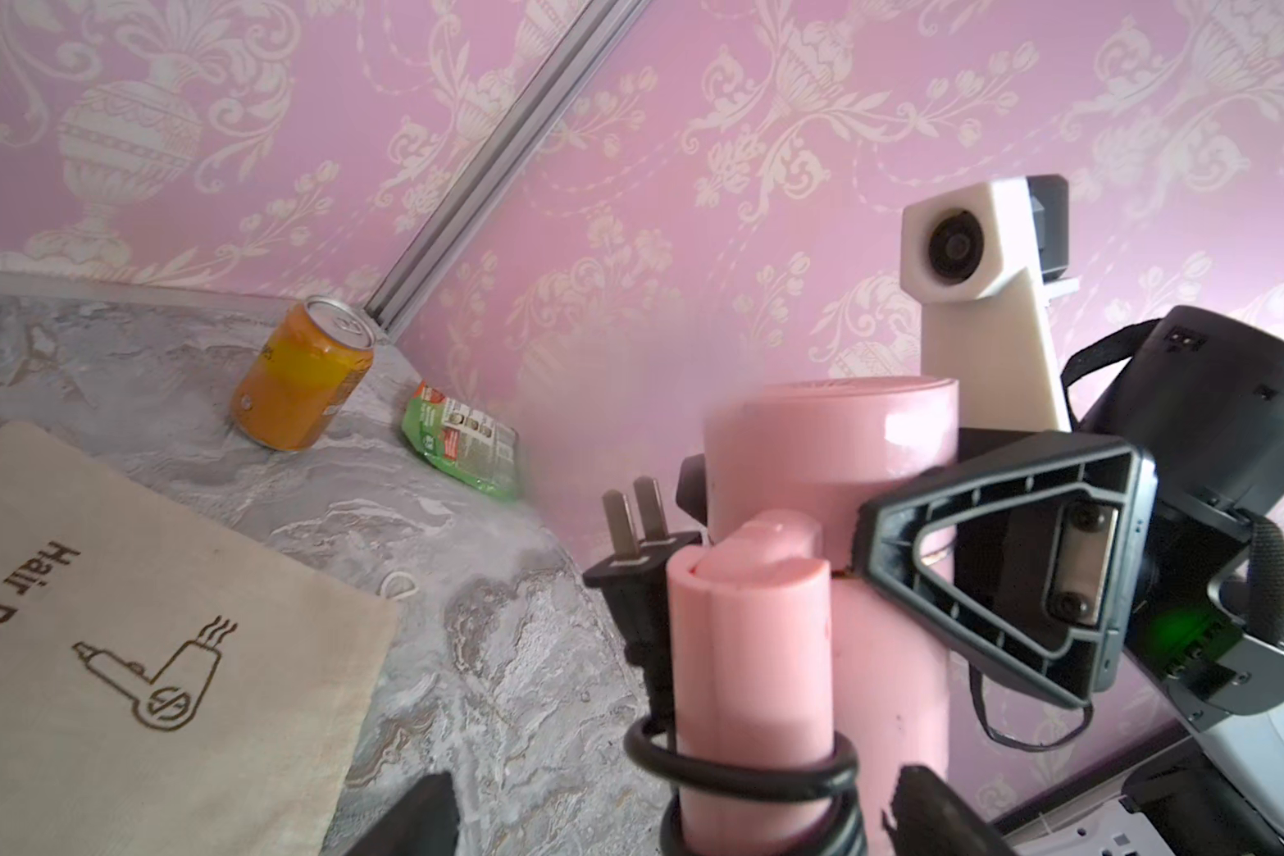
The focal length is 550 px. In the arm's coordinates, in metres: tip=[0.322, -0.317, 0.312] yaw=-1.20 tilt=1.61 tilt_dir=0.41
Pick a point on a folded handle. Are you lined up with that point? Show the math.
Folded handle: pixel (748, 648)
Going straight down, the gripper lands: below the image
Error right in the image: about -0.005 m
Error up in the image: about 0.012 m
Image right, in the arm's axes = (cos(yaw), sin(yaw)) = (cos(-1.20), sin(-1.20)) = (0.362, -0.932)
Image up, in the arm's axes = (-sin(yaw), cos(yaw)) = (0.932, 0.362)
Move = error right * image right + error up * image up = -0.005 * (0.362, -0.932) + 0.012 * (0.932, 0.362) = (0.009, 0.009) m
New position = tip + move = (0.322, -0.317) + (0.009, 0.009) = (0.331, -0.308) m
Distance to move = sqrt(0.009^2 + 0.009^2) = 0.013 m
Lined up (within 0.02 m)? 0.013 < 0.02, so yes
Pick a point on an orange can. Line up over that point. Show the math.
Orange can: pixel (301, 377)
Going straight down, the gripper lands: below the image
Error right in the image: about -0.188 m
Error up in the image: about 0.344 m
Image right, in the arm's axes = (cos(yaw), sin(yaw)) = (cos(-1.20), sin(-1.20)) = (0.362, -0.932)
Image up, in the arm's axes = (-sin(yaw), cos(yaw)) = (0.932, 0.362)
Move = error right * image right + error up * image up = -0.188 * (0.362, -0.932) + 0.344 * (0.932, 0.362) = (0.253, 0.300) m
New position = tip + move = (0.322, -0.317) + (0.253, 0.300) = (0.575, -0.017) m
Distance to move = sqrt(0.253^2 + 0.300^2) = 0.392 m
Lined up before the move (within 0.02 m)? 0.392 >= 0.02, so no
